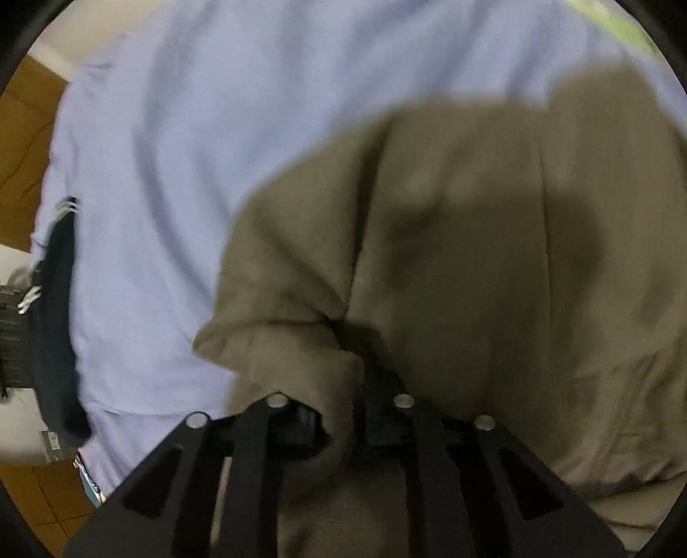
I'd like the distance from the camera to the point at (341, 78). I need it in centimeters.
around 11 centimeters

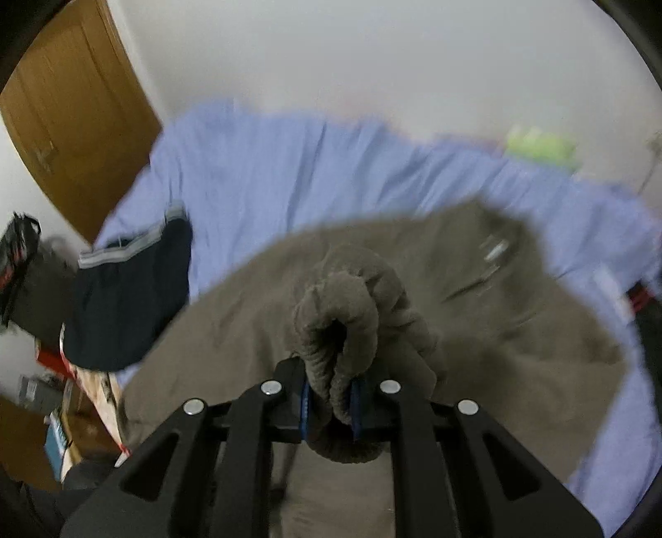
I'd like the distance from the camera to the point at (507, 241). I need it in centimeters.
around 27 centimeters

